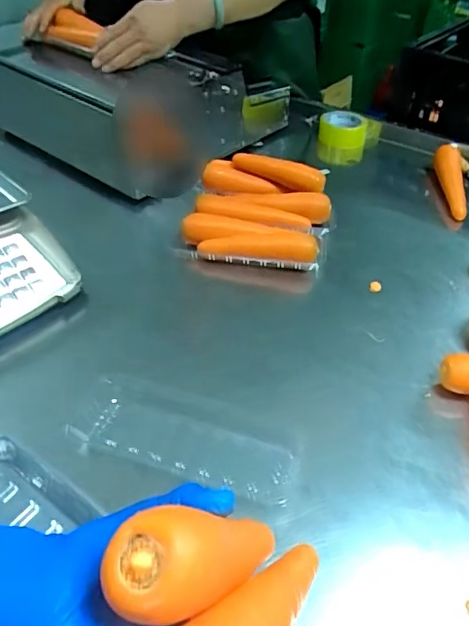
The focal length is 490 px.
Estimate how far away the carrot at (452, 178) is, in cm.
89.5
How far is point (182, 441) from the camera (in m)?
0.510
